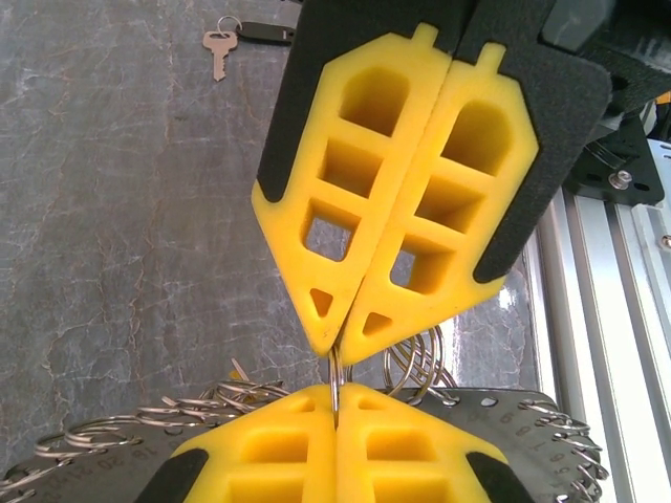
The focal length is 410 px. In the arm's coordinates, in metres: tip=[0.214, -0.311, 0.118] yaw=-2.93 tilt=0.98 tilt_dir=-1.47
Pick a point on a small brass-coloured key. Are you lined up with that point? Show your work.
Small brass-coloured key: at (218, 46)
Where the gripper would land, going straight down: (299, 446)
Error right in the image ≈ -0.070 m
Error up in the image ≈ 0.268 m
Image right, in the arm's axes = (cos(yaw), sin(yaw)) = (cos(-2.93), sin(-2.93)) = (-0.978, -0.210)
Image up, in the arm's axes = (-sin(yaw), cos(yaw)) = (0.210, -0.978)
Move = error right × image right + error up × image up = -0.070 × (-0.978, -0.210) + 0.268 × (0.210, -0.978) = (0.125, -0.247) m
Target = tip + move = (0.214, -0.311) + (0.125, -0.247) = (0.339, -0.558) m
Distance to move = √(0.125² + (-0.247)²) = 0.277 m
Lined up (within 0.02 m)? 0.277 ≥ 0.02, so no
